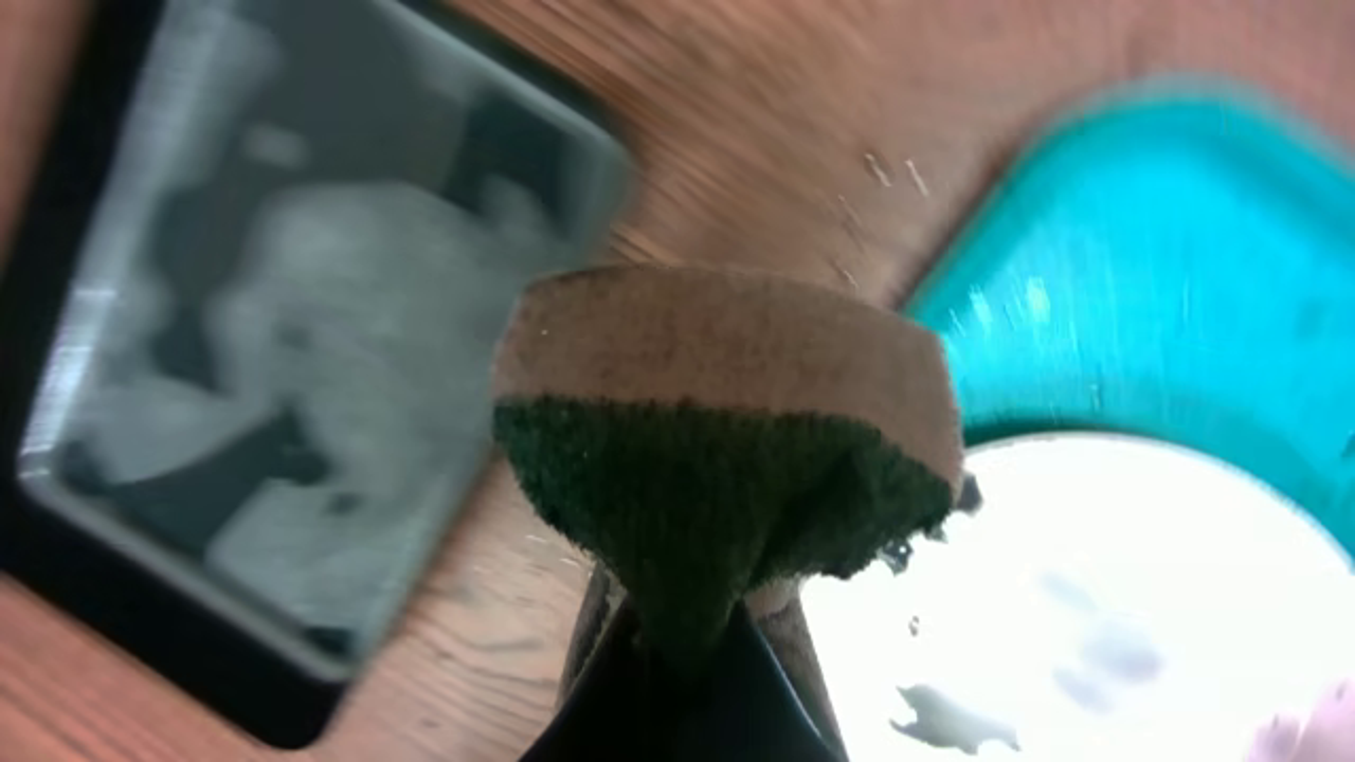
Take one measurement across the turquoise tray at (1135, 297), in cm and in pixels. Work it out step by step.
Physical size ≈ 10.6 cm
Opposite edges: (1129, 433), (1228, 98)
Size in pixels = √((1228 - 1129)² + (433 - 98)²) = 349 px
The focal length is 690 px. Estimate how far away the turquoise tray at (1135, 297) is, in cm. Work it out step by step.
Distance = focal length × physical size / size in pixels = 690 × 10.6 / 349 = 21.0 cm
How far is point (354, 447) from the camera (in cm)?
27.1
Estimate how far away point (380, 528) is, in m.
0.28
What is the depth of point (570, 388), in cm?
7.1
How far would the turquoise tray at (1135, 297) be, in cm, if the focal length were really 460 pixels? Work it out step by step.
Distance = focal length × physical size / size in pixels = 460 × 10.6 / 349 = 14.0 cm
